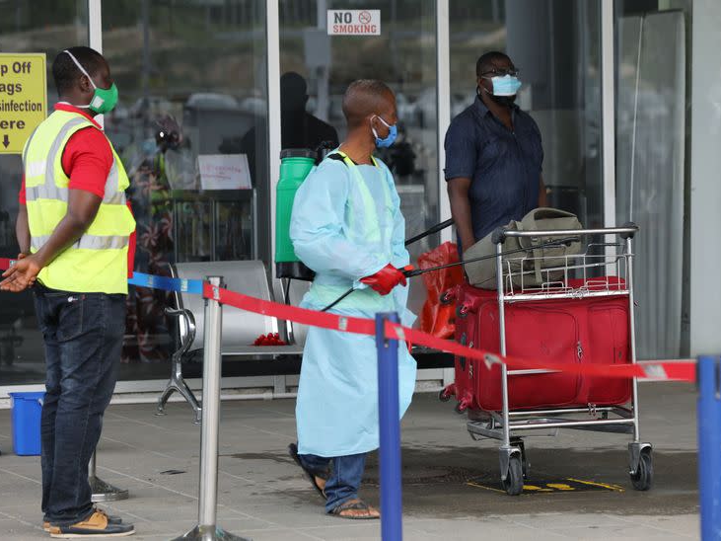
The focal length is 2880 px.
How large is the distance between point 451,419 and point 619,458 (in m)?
3.25

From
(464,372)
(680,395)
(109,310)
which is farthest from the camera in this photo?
(680,395)

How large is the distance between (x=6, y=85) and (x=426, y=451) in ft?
17.0

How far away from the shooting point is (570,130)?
2198cm

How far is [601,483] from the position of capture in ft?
45.7

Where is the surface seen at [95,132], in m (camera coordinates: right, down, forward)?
(-1.05, -0.54, 11.40)

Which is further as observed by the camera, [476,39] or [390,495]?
[476,39]

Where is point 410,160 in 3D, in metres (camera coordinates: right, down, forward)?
(0.38, -0.82, 21.51)

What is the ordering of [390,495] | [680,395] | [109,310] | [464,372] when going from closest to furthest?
1. [390,495]
2. [109,310]
3. [464,372]
4. [680,395]

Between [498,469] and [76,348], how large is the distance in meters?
3.93

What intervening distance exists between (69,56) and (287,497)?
8.91 ft

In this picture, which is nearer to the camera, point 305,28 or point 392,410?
point 392,410

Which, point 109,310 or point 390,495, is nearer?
point 390,495

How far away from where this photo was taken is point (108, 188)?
37.8ft

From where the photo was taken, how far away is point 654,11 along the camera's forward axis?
22.2 m

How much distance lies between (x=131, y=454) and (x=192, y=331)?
2567 mm

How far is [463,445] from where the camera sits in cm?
1637

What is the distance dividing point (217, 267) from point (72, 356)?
29.9ft

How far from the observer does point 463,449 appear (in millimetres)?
16107

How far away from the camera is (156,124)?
67.4ft

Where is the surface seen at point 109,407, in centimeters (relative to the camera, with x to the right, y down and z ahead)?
(-172, 94, 1976)

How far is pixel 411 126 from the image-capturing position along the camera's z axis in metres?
21.5

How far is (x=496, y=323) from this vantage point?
43.7 ft
